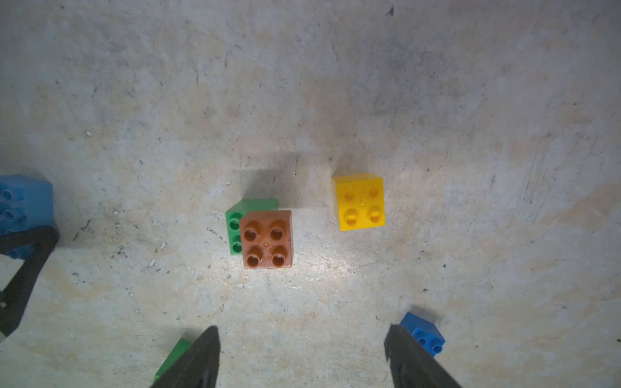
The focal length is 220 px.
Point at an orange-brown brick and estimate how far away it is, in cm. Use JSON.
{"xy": [267, 238], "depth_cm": 13.7}
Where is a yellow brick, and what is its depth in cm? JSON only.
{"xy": [361, 201], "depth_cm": 14.9}
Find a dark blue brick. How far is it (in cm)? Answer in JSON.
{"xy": [424, 333], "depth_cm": 19.6}
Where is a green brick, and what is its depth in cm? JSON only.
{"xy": [235, 219], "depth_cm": 15.0}
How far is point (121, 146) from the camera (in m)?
0.18
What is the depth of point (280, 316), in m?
0.22
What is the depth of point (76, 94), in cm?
17.5
